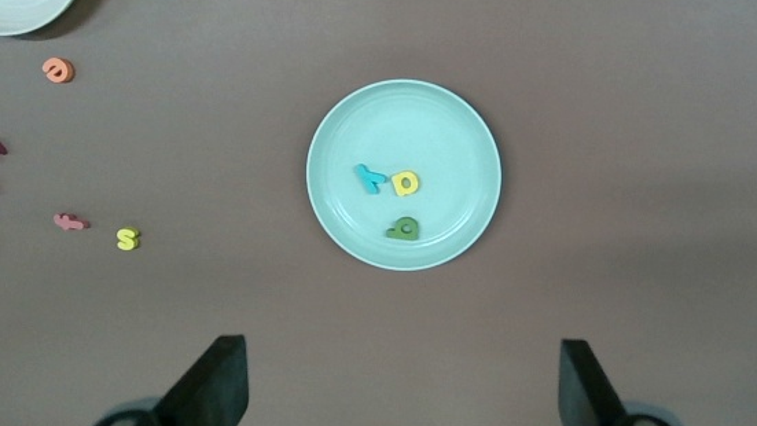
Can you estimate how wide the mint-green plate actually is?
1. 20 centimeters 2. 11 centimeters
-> 1
